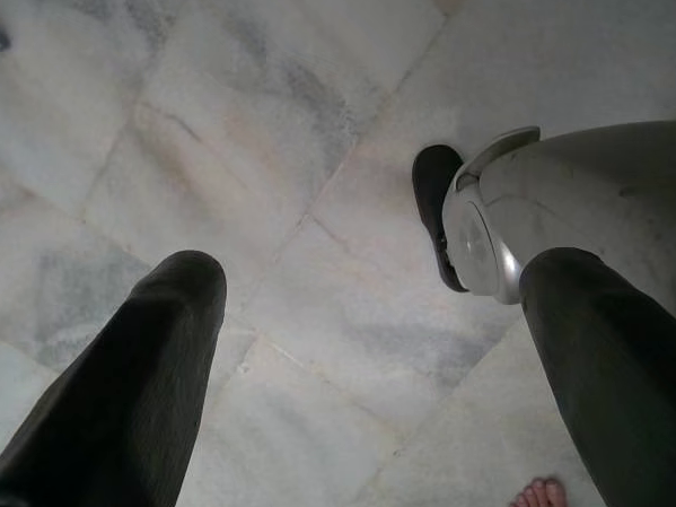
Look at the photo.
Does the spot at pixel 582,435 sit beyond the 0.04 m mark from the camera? yes
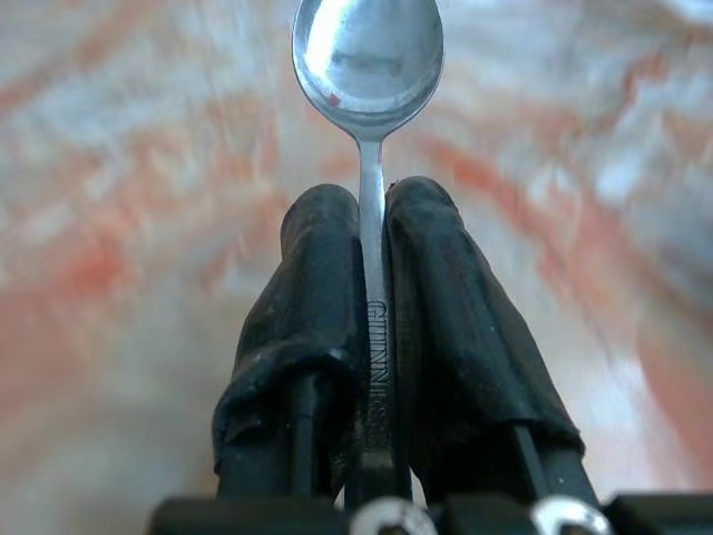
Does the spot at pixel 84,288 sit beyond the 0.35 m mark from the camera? no
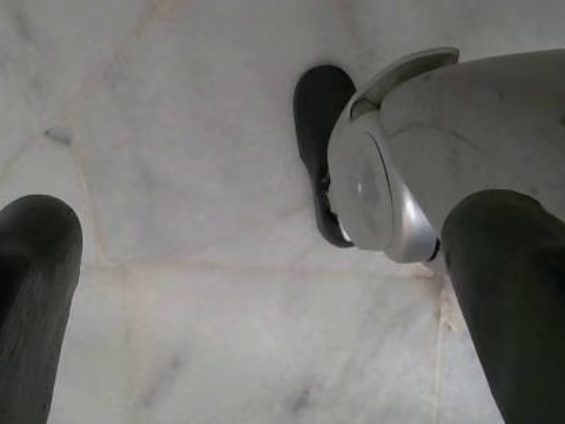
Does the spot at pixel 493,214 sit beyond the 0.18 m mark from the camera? no
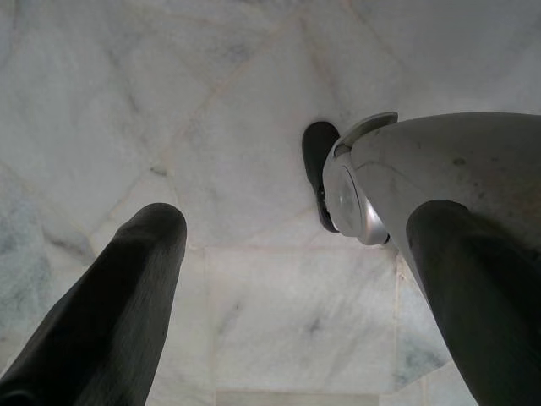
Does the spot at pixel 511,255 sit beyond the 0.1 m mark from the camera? no
